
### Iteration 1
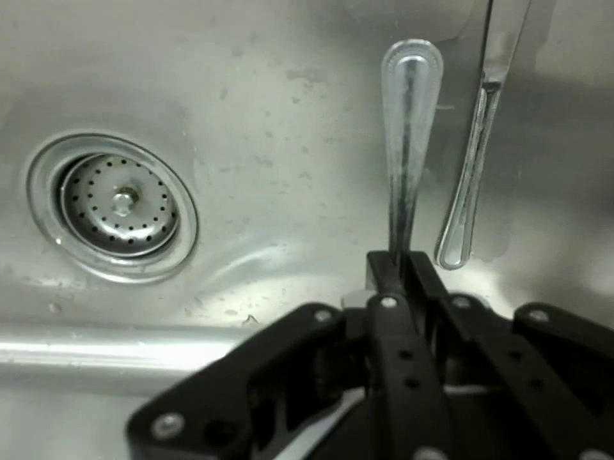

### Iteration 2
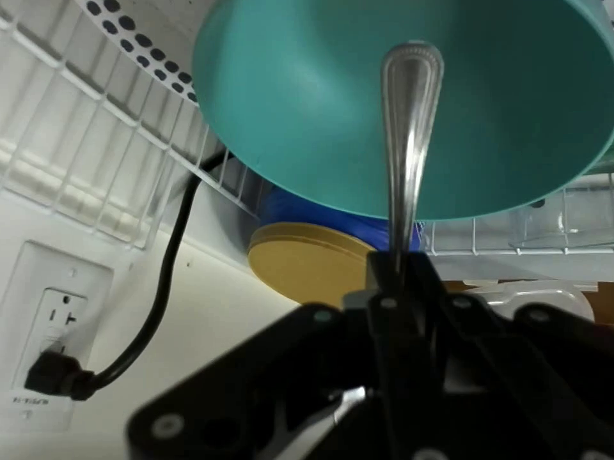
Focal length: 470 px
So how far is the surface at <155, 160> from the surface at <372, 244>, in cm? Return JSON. {"value_cm": 19.8}
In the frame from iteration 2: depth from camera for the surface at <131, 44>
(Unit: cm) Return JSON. {"value_cm": 26.8}
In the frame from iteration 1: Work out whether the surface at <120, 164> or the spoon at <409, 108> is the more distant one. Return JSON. {"value": "surface at <120, 164>"}
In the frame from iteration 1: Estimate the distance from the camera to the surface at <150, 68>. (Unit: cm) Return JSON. {"value_cm": 26.1}
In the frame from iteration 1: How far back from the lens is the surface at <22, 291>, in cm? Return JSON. {"value_cm": 35.9}
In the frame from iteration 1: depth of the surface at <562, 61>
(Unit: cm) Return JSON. {"value_cm": 24.2}
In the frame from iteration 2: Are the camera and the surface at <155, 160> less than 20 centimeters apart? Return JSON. {"value": false}
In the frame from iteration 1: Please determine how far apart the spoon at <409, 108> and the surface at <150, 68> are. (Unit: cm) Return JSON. {"value_cm": 17.3}
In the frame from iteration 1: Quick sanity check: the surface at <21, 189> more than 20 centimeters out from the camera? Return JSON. {"value": true}
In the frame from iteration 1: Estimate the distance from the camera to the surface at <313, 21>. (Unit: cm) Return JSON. {"value_cm": 24.1}
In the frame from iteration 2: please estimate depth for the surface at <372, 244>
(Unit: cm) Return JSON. {"value_cm": 40.2}
